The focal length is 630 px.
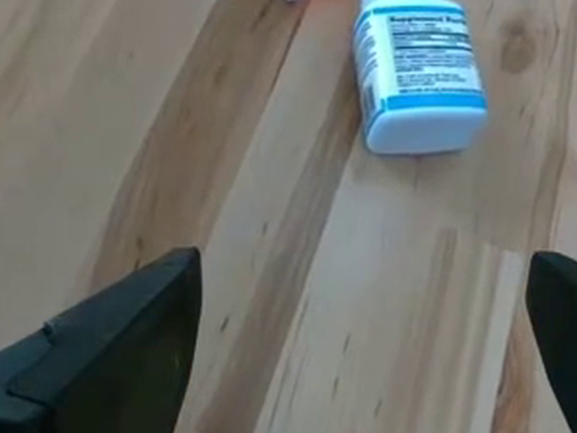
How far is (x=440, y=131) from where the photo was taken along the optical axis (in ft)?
0.866

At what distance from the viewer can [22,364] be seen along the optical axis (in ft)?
0.222

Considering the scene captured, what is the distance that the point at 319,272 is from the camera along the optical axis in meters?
0.264

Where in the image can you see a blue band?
[426,103]

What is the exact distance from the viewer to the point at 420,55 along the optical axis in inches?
10.26

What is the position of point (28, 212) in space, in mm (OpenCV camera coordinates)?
(-106, -2, 262)

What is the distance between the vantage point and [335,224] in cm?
27.2

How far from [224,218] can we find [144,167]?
0.041 meters

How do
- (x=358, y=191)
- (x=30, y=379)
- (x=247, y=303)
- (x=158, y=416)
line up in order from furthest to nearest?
(x=358, y=191)
(x=247, y=303)
(x=158, y=416)
(x=30, y=379)

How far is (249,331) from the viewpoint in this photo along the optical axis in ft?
0.832

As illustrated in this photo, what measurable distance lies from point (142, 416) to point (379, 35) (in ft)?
0.718

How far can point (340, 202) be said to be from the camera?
0.276 m

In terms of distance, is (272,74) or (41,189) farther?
(272,74)

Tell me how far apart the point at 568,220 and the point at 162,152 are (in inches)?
7.30

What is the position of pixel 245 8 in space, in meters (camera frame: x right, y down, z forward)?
(-0.021, -0.103, 0.307)

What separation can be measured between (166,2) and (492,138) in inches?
6.73

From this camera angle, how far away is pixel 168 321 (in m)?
0.088

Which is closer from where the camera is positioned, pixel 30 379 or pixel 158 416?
pixel 30 379
